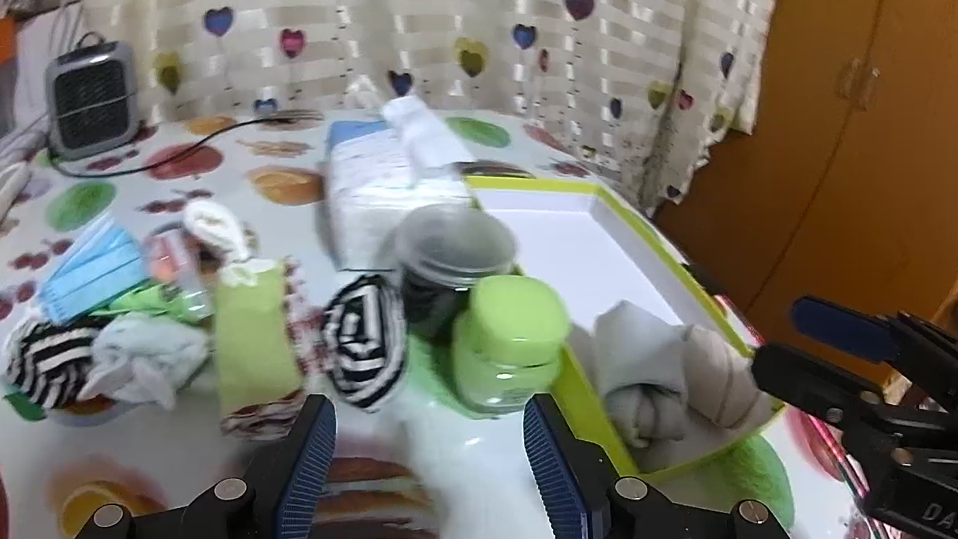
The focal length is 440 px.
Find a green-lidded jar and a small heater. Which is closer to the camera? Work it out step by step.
Green-lidded jar: pixel (508, 339), depth ≈ 19.0 cm
Small heater: pixel (92, 87), depth ≈ 34.3 cm
Depths: 19.0 < 34.3
Answer: green-lidded jar
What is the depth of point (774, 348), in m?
0.112
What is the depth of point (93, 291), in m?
0.188
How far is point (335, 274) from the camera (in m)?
0.294
